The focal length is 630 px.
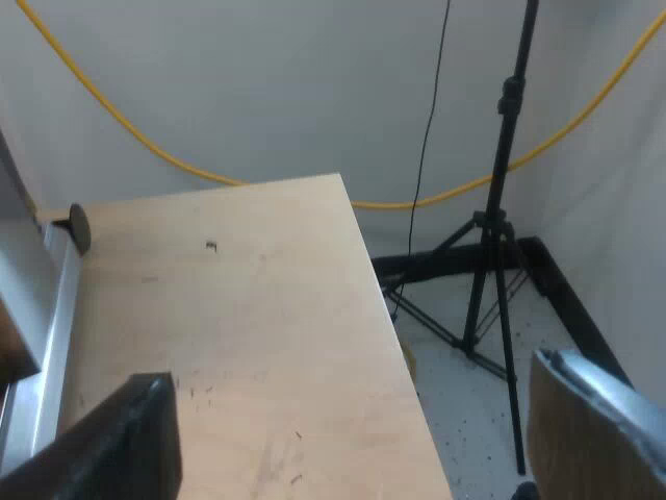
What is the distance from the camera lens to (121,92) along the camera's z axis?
3.531 ft

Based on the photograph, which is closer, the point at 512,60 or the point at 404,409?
the point at 404,409

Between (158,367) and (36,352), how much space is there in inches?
4.02

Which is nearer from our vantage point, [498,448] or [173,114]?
[173,114]

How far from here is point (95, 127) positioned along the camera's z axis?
110.5 cm

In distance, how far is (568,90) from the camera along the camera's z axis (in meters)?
1.28

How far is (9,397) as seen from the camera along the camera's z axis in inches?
18.29

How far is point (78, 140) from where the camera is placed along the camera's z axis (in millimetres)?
1113

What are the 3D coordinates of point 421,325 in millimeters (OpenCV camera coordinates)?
(196, 158, 1568)

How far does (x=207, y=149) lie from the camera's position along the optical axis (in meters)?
1.19

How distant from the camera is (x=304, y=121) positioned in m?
1.20

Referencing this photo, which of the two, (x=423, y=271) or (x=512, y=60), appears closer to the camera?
(x=512, y=60)

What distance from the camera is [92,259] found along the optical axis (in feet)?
2.15

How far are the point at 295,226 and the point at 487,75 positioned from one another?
72.0 cm

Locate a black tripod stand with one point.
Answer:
[500, 207]

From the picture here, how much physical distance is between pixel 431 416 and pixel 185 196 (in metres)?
0.85

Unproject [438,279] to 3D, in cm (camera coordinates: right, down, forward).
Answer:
(25.2, 4.8, 166.8)

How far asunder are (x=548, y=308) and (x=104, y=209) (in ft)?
4.01
